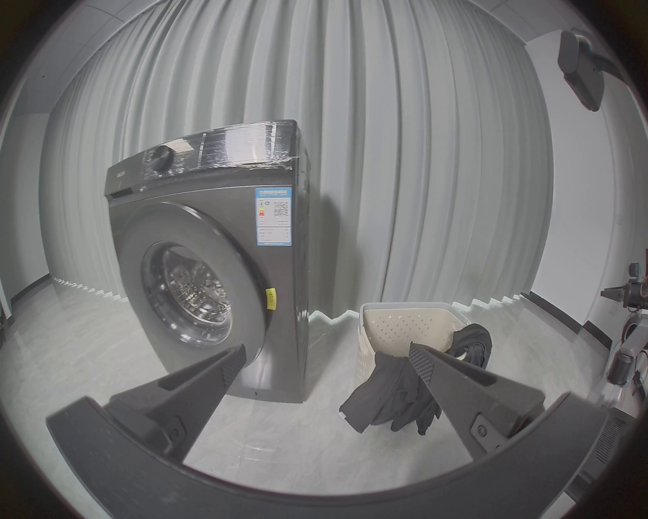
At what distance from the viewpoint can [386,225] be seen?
2.815 ft

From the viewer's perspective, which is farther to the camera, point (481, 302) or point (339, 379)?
point (481, 302)

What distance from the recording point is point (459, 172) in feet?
2.713

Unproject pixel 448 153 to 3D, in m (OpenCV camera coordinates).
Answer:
(0.694, -0.583, 0.755)

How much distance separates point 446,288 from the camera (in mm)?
1036

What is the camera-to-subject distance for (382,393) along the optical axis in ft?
1.184

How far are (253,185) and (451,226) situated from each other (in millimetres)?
1125

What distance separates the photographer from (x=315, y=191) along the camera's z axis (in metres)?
0.839

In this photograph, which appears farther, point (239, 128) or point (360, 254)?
point (360, 254)

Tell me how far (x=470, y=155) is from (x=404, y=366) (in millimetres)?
1183

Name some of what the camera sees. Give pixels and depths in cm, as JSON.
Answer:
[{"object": "basket", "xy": [405, 325], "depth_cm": 62.2}]

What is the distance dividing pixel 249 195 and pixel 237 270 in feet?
0.469

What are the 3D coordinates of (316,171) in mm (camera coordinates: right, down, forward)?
(-36, -431, 809)

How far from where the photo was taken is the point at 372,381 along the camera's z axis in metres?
0.371

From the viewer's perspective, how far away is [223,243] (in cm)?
29.1

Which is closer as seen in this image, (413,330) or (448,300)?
(413,330)

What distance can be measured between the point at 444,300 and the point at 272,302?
1190 mm

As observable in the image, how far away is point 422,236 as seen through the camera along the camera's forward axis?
0.963 metres
